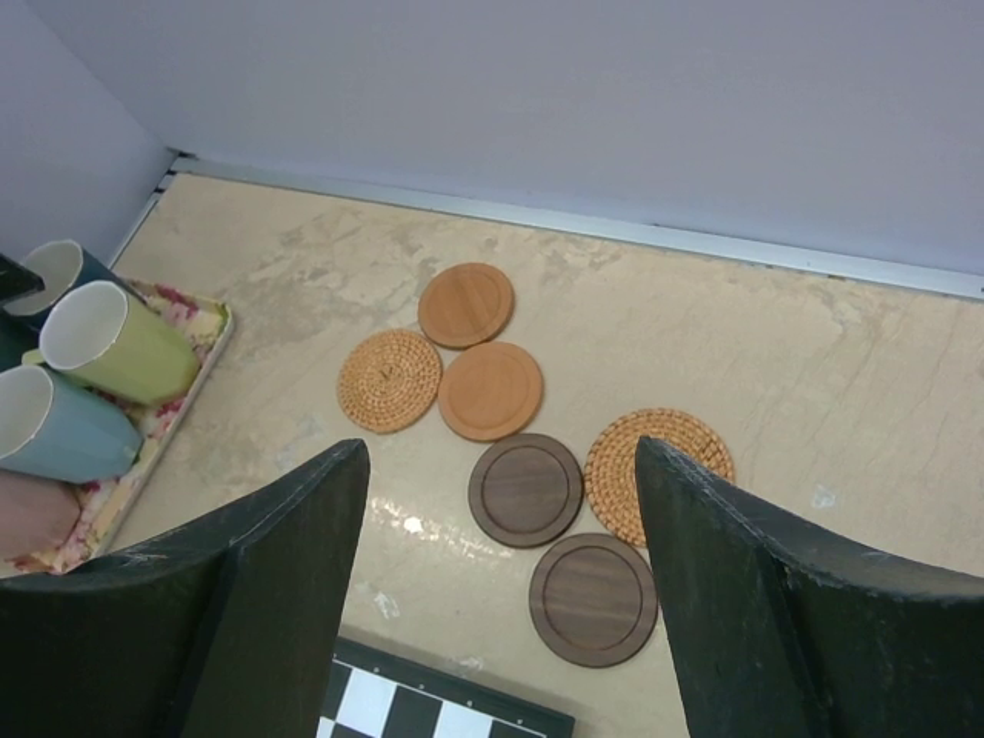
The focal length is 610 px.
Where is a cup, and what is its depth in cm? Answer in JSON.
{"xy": [63, 434], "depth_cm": 48.7}
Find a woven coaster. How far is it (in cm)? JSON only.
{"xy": [391, 375], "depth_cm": 53.9}
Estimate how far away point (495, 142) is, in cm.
54.7
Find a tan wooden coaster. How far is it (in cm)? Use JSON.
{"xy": [466, 303], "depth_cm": 55.1}
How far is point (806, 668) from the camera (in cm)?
6.5
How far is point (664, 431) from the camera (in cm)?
46.1
